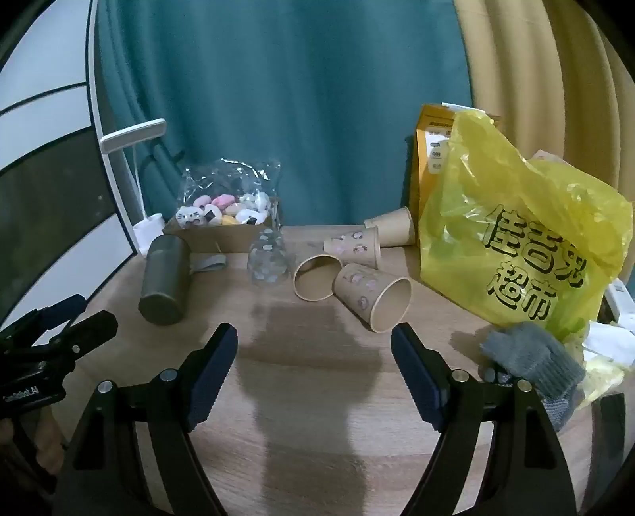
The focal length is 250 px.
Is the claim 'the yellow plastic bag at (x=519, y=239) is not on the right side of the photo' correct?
No
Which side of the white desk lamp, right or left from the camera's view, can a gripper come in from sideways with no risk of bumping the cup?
Left
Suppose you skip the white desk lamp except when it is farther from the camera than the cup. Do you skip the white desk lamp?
No
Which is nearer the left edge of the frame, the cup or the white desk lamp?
The white desk lamp
